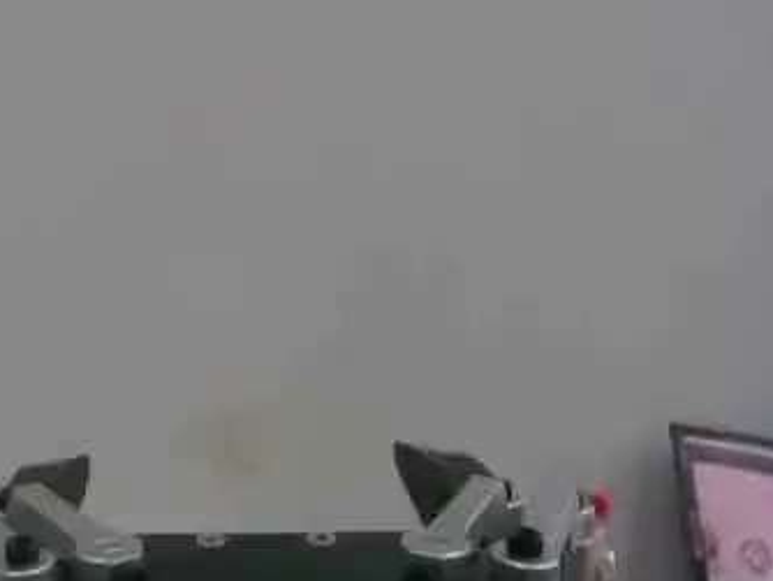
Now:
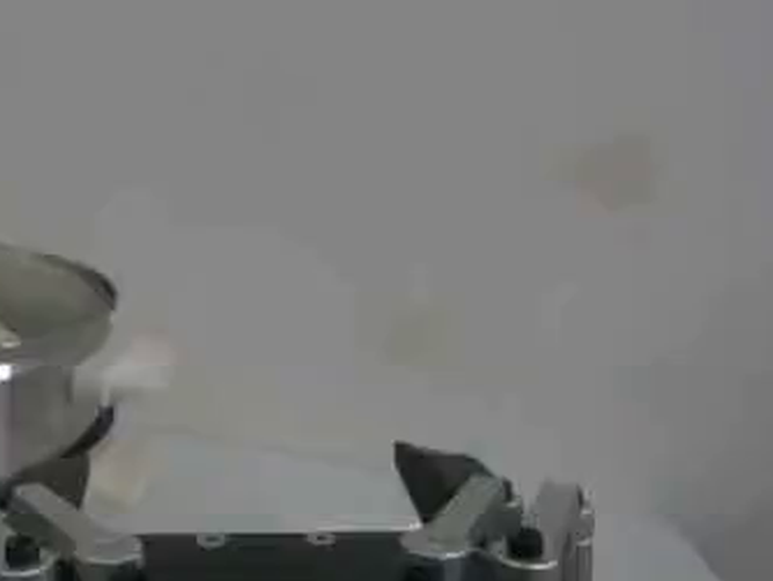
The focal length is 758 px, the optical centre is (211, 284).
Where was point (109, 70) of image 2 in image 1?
out of view
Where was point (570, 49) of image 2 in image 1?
[189, 326]
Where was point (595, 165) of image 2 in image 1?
[213, 433]
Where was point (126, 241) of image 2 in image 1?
out of view
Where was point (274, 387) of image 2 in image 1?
out of view
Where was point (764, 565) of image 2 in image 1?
out of view
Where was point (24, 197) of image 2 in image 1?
out of view
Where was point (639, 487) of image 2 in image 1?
out of view
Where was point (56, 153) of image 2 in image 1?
out of view
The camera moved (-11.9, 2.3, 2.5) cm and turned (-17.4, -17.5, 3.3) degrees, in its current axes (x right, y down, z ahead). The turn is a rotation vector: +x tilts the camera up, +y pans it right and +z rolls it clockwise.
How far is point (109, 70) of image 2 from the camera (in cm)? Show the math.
In image 1: out of view, so can't triangulate
Depth by eye ≈ 74.2 cm
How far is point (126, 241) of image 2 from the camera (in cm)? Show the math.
In image 1: out of view, so can't triangulate
Depth by eye ≈ 77.7 cm
